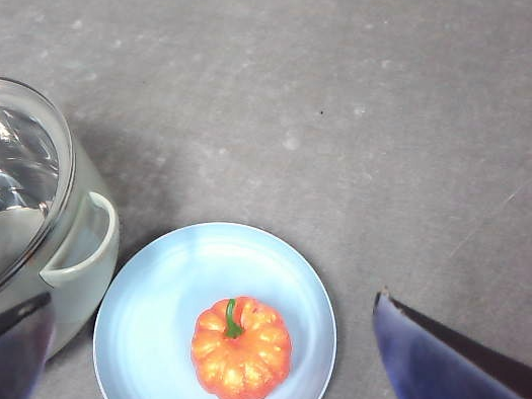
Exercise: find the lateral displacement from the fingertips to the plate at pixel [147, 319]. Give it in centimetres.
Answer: Left: 6.1cm.
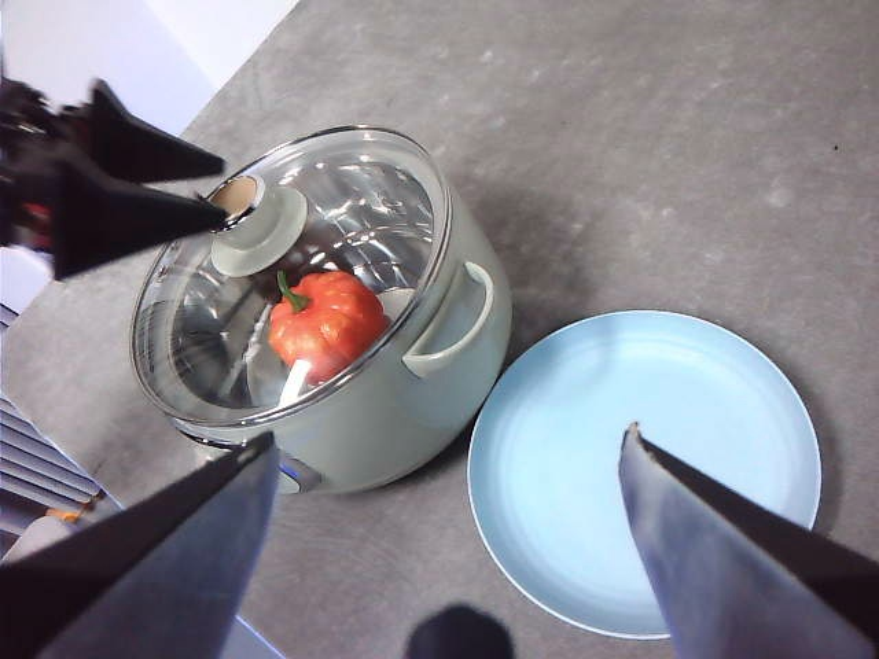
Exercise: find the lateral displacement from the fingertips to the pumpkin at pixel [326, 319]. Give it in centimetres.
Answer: Left: 8.3cm.
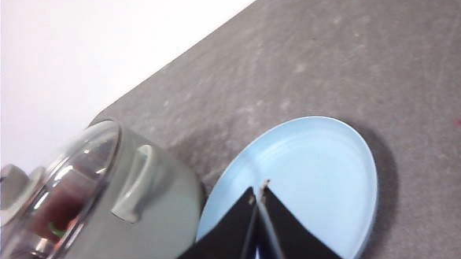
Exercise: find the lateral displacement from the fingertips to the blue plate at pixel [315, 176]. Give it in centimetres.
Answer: Right: 5.6cm.
